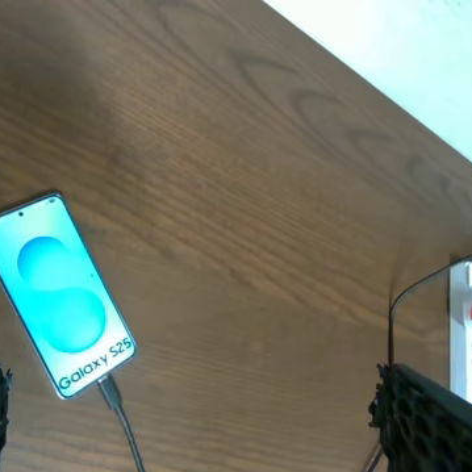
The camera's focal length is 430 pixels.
The approach depth from the fingertips to the phone at pixel x=30, y=238 is about 22 centimeters.
With respect to the gripper tips, the lateral displacement of the phone at pixel x=30, y=238 is 12 centimeters left.
